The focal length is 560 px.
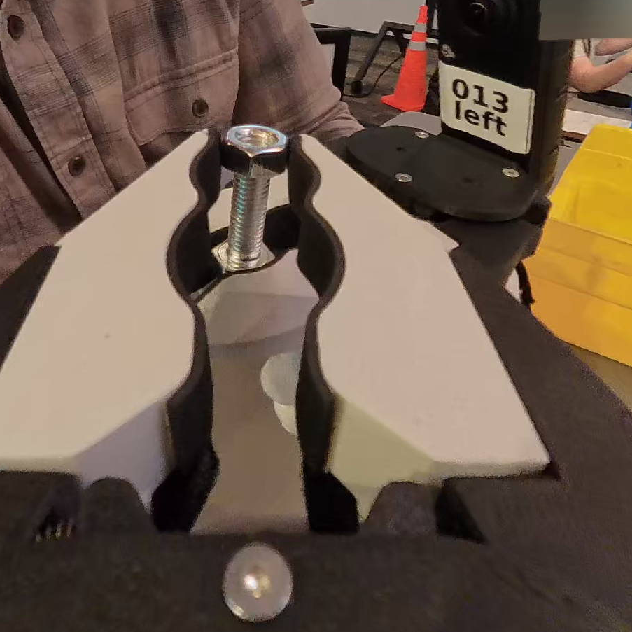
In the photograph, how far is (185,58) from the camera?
0.38 m

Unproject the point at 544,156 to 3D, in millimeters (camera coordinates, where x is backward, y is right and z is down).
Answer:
(-219, 87, -64)

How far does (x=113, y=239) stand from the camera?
9.2 cm

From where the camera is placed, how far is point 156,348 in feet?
0.25

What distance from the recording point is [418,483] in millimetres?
70

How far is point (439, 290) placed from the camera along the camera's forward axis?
0.297 feet

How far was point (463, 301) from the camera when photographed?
89 millimetres

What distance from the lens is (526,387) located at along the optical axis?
79mm

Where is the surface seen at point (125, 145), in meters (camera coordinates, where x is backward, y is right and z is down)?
(-0.358, -0.130, -0.118)

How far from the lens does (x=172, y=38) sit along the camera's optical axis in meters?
0.36

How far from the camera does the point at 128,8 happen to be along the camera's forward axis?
1.097 feet

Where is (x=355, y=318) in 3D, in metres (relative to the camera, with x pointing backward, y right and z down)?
(-0.085, 0.005, -0.001)
